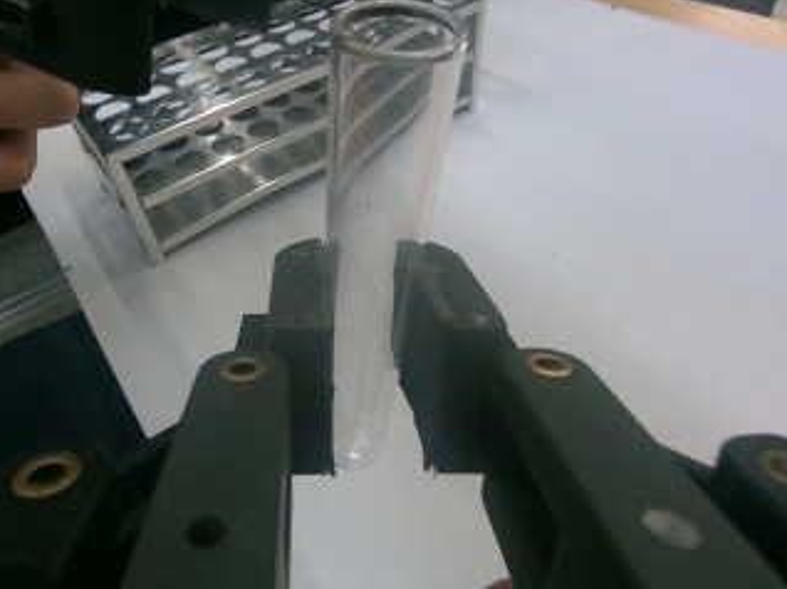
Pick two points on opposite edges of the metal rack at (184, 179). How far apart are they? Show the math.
Physical span ~ 10.8 cm
Edges: (200, 34), (285, 184)
Span in pixels = sqrt((285 - 200)**2 + (184 - 34)**2) = 172 px
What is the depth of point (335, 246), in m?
0.083
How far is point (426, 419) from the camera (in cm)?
8.4
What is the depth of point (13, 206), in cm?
125.3
